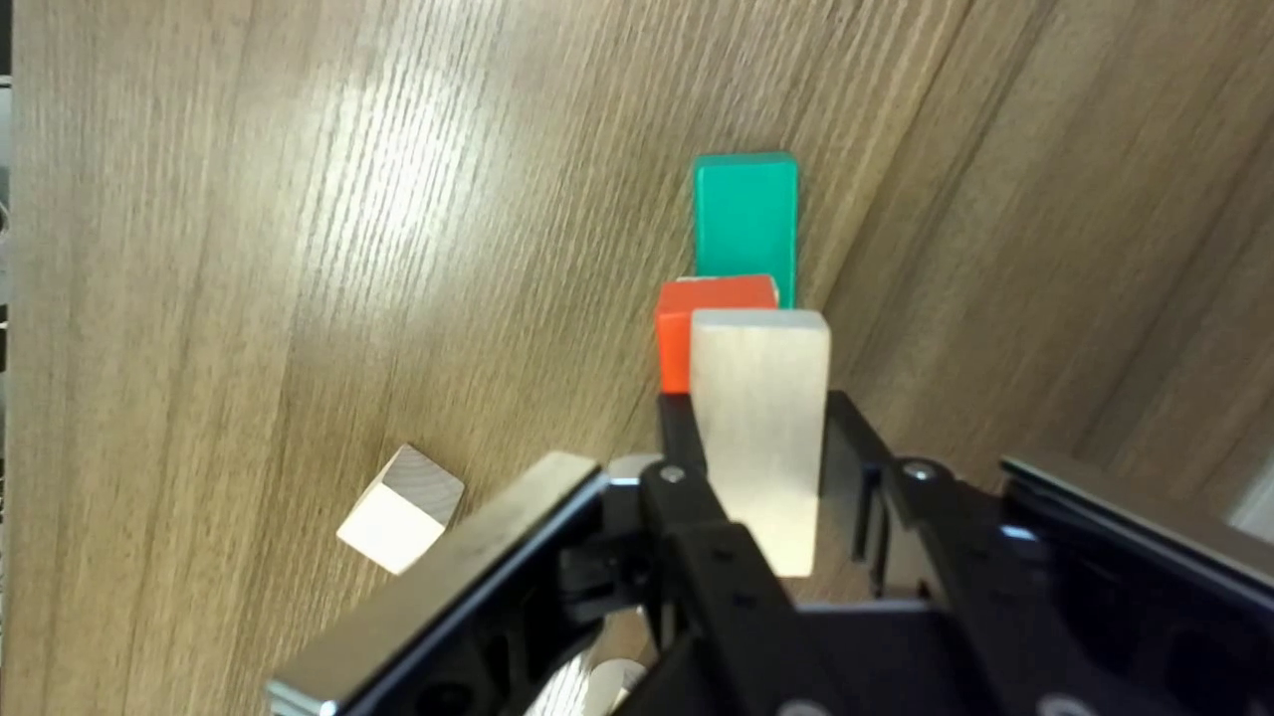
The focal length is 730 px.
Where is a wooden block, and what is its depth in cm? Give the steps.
Location: (400, 515)
Edge pixels: (371, 559), (435, 463)
Apparent size = √((435 − 371)² + (559 − 463)²) = 115 px
Actual size ≈ 4.0 cm
Depth = focal length × actual size ÷ apparent size = 730 × 4.0 ÷ 115 = 25.4 cm
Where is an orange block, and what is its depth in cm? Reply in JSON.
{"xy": [741, 291], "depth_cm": 19.1}
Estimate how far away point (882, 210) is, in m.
0.236
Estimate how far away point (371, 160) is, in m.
0.242
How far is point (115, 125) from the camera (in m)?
0.244
